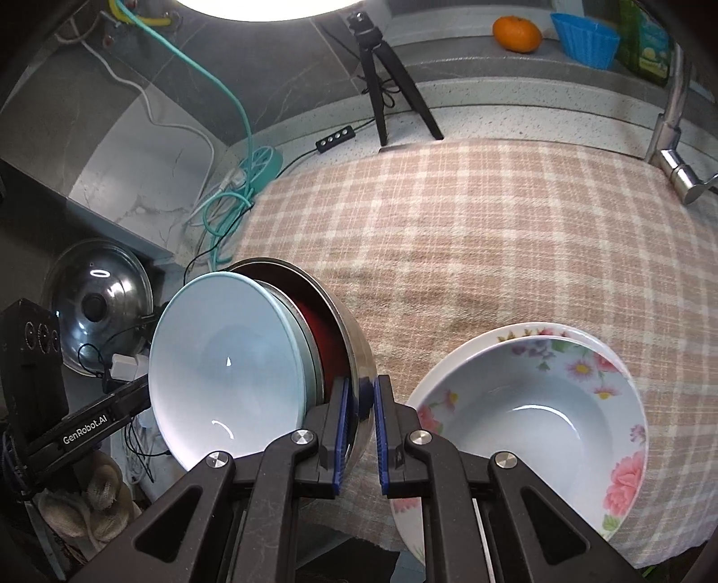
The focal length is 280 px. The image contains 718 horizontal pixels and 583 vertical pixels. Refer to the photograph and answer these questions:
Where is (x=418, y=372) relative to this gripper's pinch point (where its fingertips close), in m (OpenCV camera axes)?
(0.047, 0.014, 0.094)

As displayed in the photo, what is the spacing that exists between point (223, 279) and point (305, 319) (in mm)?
45

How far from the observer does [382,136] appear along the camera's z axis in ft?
1.137

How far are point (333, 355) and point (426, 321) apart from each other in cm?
13.1

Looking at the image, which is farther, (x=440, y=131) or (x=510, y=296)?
(x=440, y=131)

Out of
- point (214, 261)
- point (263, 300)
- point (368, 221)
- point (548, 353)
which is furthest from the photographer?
point (214, 261)

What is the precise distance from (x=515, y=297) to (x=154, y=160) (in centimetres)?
63.3

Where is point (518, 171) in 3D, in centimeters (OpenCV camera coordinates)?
(16.6, -14.8, 23.0)

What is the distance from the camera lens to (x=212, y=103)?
386mm

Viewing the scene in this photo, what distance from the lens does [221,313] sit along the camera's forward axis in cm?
13.0

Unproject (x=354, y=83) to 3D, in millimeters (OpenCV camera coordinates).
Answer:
(-10, -375, 342)

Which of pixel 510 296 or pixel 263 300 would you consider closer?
pixel 263 300

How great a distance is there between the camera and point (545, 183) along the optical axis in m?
0.213

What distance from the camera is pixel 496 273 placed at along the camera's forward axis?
0.701ft

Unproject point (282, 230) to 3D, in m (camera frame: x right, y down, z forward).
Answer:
(-0.103, -0.107, 0.345)

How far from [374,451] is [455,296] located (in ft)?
0.493

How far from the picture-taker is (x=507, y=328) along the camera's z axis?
17.6 cm

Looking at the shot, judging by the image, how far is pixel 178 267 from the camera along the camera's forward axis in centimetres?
48.5

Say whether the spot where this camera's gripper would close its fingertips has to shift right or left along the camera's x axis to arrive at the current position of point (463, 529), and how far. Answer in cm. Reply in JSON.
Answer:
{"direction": "right", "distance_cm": 2.1}

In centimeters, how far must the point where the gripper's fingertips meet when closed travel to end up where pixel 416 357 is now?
10.9

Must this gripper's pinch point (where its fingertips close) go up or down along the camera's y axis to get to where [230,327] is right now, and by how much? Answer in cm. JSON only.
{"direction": "up", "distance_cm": 2.9}

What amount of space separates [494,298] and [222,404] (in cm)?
20.9

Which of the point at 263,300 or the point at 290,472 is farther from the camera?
the point at 263,300

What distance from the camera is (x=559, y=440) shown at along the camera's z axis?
141 millimetres

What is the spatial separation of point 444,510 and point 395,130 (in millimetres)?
457

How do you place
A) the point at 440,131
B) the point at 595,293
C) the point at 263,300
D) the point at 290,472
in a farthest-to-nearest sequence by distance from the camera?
1. the point at 440,131
2. the point at 595,293
3. the point at 263,300
4. the point at 290,472

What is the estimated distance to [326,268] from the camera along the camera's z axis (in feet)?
0.956
